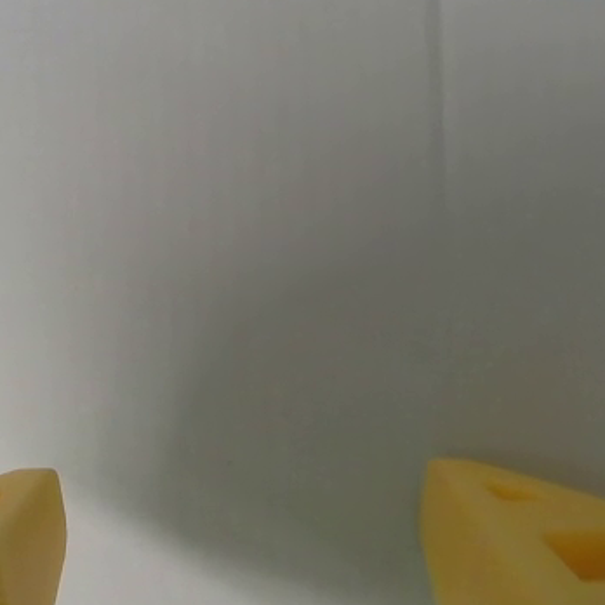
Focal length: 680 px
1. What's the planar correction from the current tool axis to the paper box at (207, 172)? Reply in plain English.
The alignment correction needed for the paper box at (207, 172) in the gripper frame is 0.5 cm to the left and 3.6 cm up.
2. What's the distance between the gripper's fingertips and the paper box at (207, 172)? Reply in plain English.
From the end effector fingertips to the paper box it is 4.7 cm.
